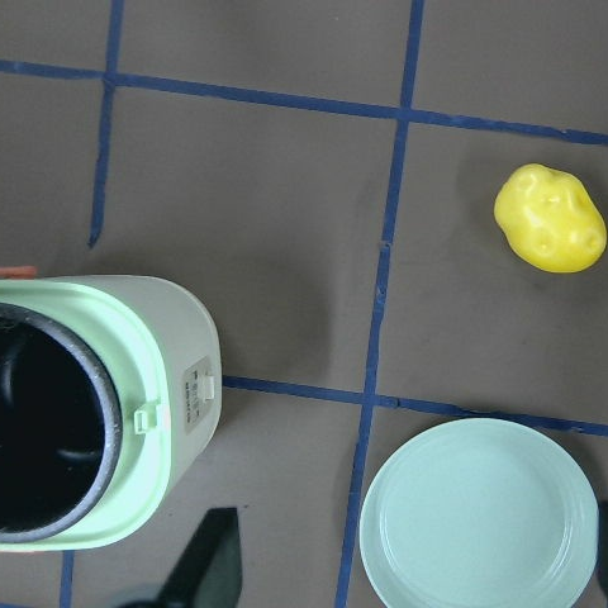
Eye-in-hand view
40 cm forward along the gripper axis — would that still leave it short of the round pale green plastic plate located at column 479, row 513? no
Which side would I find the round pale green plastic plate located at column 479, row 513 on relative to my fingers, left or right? right
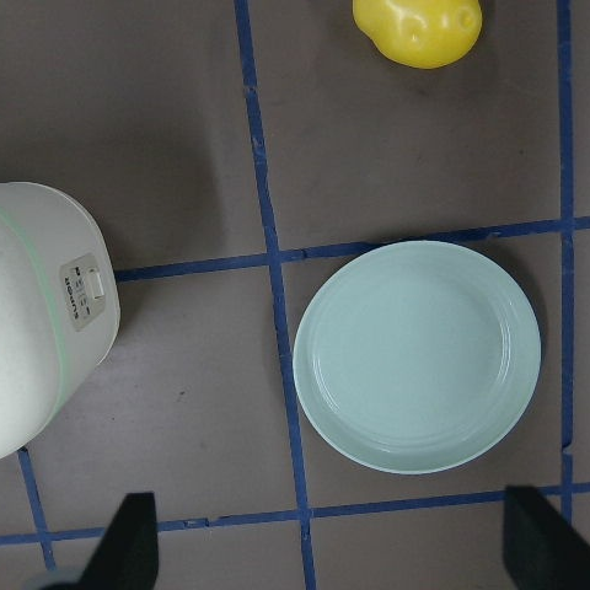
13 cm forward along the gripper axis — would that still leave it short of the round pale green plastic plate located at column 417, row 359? yes
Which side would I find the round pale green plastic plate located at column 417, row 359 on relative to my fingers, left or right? right
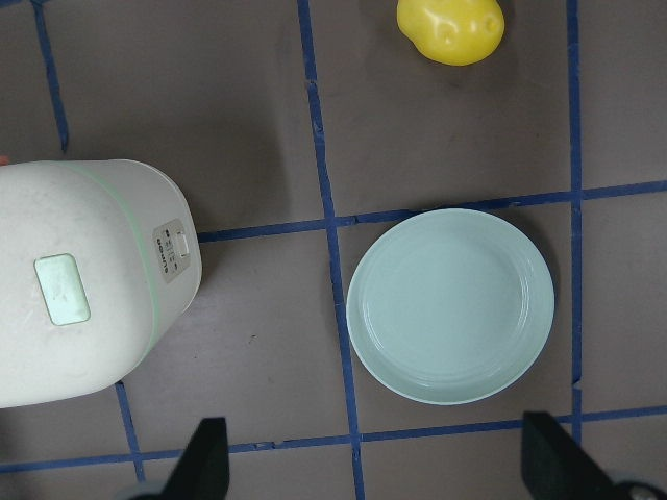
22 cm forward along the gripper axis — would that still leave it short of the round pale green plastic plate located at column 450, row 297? yes
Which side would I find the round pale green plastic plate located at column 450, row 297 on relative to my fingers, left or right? right
